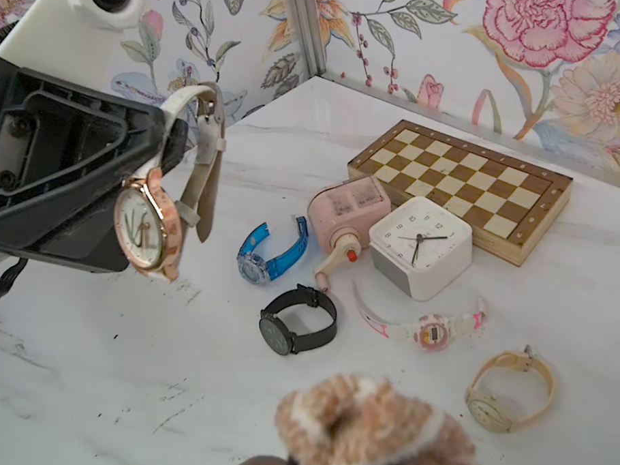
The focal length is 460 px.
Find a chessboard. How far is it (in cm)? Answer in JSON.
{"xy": [507, 195], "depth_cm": 51.3}
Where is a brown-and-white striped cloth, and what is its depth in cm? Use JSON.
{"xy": [358, 431], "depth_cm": 7.4}
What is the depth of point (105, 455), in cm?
40.1
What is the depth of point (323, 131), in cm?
73.7
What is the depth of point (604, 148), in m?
0.576
